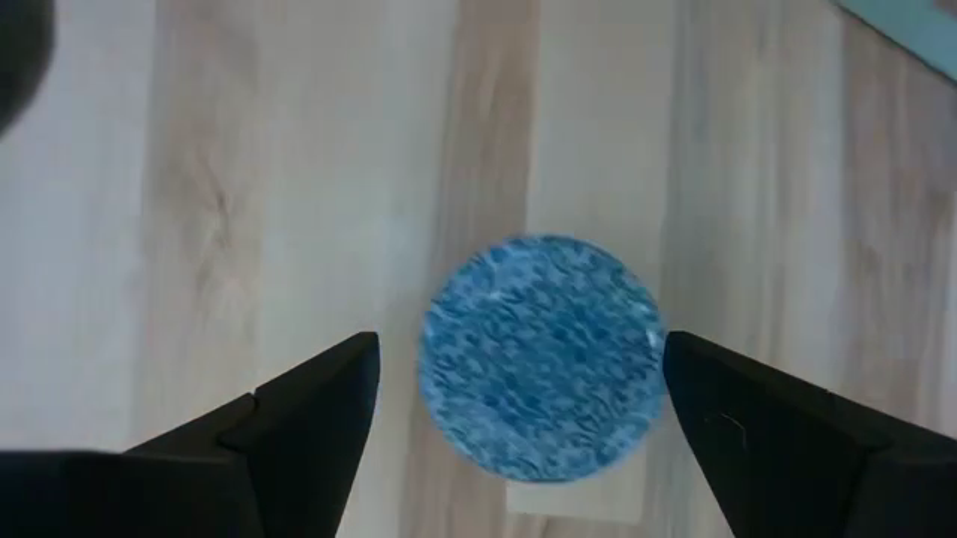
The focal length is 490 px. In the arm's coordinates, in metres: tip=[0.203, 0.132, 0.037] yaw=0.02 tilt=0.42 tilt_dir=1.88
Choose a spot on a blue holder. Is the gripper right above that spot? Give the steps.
Blue holder: at (542, 356)
Spot straight below the gripper: (527, 355)
Gap right in the image ≈ 0.004 m
Gap up in the image ≈ 0.000 m
Image right, in the arm's axes = (cos(yaw), sin(yaw)) = (cos(0.02), sin(0.02)) = (1.000, 0.020)
Image up, in the arm's axes = (-sin(yaw), cos(yaw)) = (-0.020, 1.000)
Move = gap right · image right + gap up · image up = 0.004 · (1.000, 0.020) + 0.000 · (-0.020, 1.000) = (0.004, 0.000) m
Target = tip + move = (0.203, 0.132) + (0.004, 0.000) = (0.207, 0.132) m
Length of the move = √(0.004² + 0.000²) = 0.004 m
Lined up (within 0.02 m)? 0.004 < 0.02, so yes
